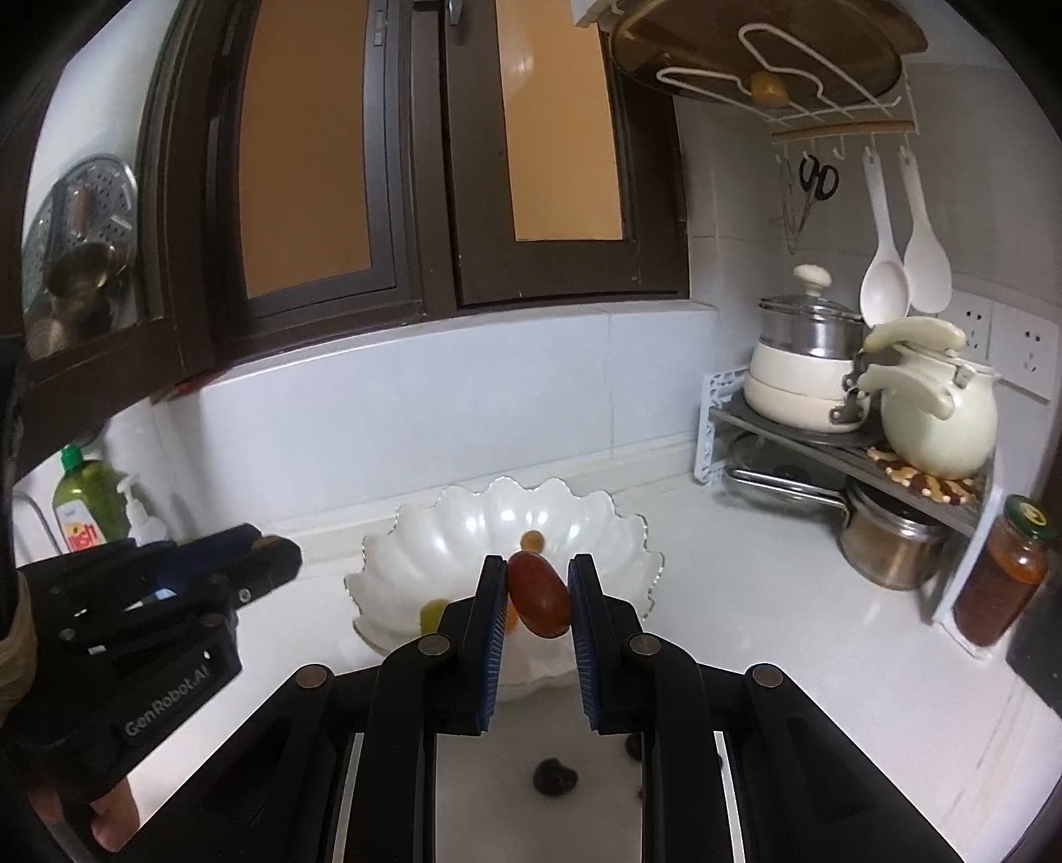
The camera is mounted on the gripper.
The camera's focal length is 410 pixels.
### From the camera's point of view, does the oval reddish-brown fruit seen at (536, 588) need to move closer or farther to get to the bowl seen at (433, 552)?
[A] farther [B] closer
[A]

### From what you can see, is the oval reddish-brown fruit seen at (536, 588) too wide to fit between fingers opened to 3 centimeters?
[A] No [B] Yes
[A]

